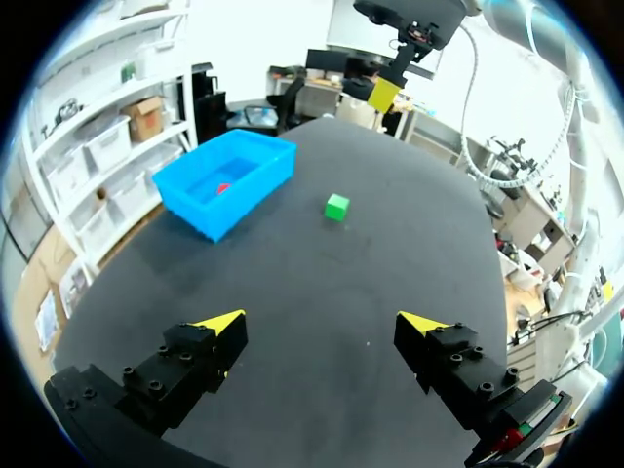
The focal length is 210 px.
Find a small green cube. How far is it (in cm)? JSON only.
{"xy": [336, 207], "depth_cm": 32.6}
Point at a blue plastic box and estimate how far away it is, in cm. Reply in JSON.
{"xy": [252, 161], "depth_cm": 42.2}
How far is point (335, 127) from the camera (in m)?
0.68
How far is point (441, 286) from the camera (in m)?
0.29
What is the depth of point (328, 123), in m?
0.70
